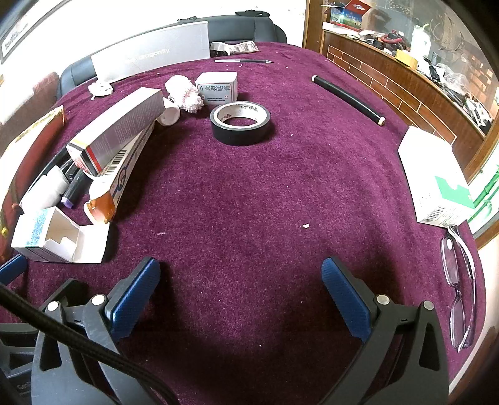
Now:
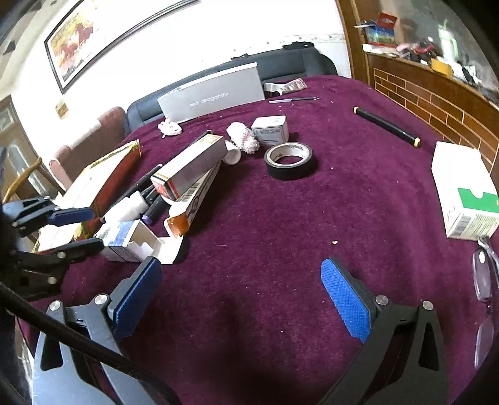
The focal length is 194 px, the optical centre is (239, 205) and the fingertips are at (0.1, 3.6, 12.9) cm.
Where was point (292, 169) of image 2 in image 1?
[244, 133]
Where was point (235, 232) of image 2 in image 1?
[175, 214]
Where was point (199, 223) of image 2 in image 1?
[128, 203]
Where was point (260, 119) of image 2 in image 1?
[207, 74]
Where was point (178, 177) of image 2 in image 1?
[100, 144]
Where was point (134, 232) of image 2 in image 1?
[50, 226]
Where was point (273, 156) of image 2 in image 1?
[220, 116]
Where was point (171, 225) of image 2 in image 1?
[93, 210]
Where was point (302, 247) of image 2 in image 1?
[266, 233]
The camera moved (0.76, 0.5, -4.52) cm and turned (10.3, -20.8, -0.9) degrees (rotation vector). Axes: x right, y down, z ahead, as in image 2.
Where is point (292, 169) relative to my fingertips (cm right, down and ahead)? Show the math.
Match in image 1: (244, 133)
Lens distortion: small
Without the rotation = (244, 133) rotated by (-10.3, 20.8, 0.9) degrees = (317, 168)
Disparity in x = 317 − 292 = 25 px
Pixels from centre = 317 − 239 = 78 px
Depth = (focal length × move right − pixels from centre × move ahead) ÷ disparity = (194 × 0.76 − 78 × (-4.52)) ÷ 25 = (147.44 − (-352.56)) ÷ 25 = 500 ÷ 25 = 20.0 cm
Right of the camera ≈ 5.6 cm
Down from the camera ≈ -3.8 cm
Offset = (right, down, depth) − fingertips = (5.6, -3.8, 20.0) − (0.1, 3.6, 12.9) = (5.5, -7.4, 7.1) cm
If I closed now, would that point be between the fingertips? no
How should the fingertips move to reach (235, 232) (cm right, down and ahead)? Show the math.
Match in image 1: (175, 214)
Lens distortion: small
Without the rotation = (175, 214) rotated by (-10.3, 20.8, 0.9) degrees = (247, 248)
Disparity in y = 248 − 232 = 16 px
Pixels from centre = 248 − 205 = 43 px
Depth = (focal length × move down − pixels from centre × move ahead) ÷ disparity = (194 × 0.5 − 43 × (-4.52)) ÷ 16 = (97 − (-194.36)) ÷ 16 = 291.36 ÷ 16 = 18.2 cm
Right of the camera = (x − centre x) × depth ÷ focal length = (235 − 239) × 18.2 ÷ 194 = -0.4 cm
Down from the camera = (y − centre y) × depth ÷ focal length = (232 − 205) × 18.2 ÷ 194 = 2.5 cm
Offset = (right, down, depth) − fingertips = (-0.4, 2.5, 18.2) − (0.1, 3.6, 12.9) = (-0.5, -1.1, 5.3) cm
If I closed now, would that point be between the fingertips? no
